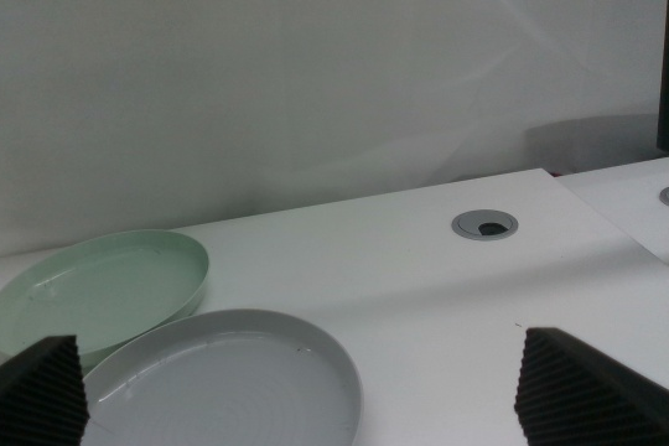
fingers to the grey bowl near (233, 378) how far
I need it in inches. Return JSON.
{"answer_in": 10.6}

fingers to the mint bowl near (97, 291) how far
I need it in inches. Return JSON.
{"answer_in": 17.1}

